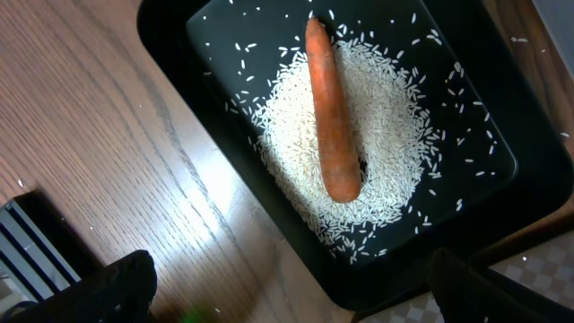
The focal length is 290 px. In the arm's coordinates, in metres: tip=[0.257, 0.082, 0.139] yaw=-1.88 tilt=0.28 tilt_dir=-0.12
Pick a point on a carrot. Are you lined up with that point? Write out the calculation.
Carrot: at (337, 152)
Going straight down, the gripper lands at: (298, 170)
Error right in the picture ≈ 0.029 m
Error up in the picture ≈ 0.019 m
Picture right, in the arm's axes = (cos(yaw), sin(yaw)) = (cos(-1.88), sin(-1.88)) = (-0.304, -0.953)
Picture up, in the arm's axes = (-sin(yaw), cos(yaw)) = (0.953, -0.304)
Move = error right · picture right + error up · picture up = 0.029 · (-0.304, -0.953) + 0.019 · (0.953, -0.304) = (0.009, -0.033) m
New position = tip + move = (0.257, 0.082) + (0.009, -0.033) = (0.266, 0.049) m
Distance to move = √(0.009² + (-0.033)²) = 0.034 m
Lined up (within 0.02 m)? 0.034 ≥ 0.02, so no
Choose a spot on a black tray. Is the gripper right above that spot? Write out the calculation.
Black tray: at (508, 200)
Going straight down, the gripper lands at: (298, 170)
Error right in the picture ≈ 0.163 m
Error up in the picture ≈ -0.018 m
Picture right, in the arm's axes = (cos(yaw), sin(yaw)) = (cos(-1.88), sin(-1.88)) = (-0.304, -0.953)
Picture up, in the arm's axes = (-sin(yaw), cos(yaw)) = (0.953, -0.304)
Move = error right · picture right + error up · picture up = 0.163 · (-0.304, -0.953) + (-0.018) · (0.953, -0.304) = (-0.067, -0.150) m
New position = tip + move = (0.257, 0.082) + (-0.067, -0.150) = (0.190, -0.068) m
Distance to move = √((-0.067)² + (-0.150)²) = 0.164 m
Lined up (within 0.02 m)? 0.164 ≥ 0.02, so no
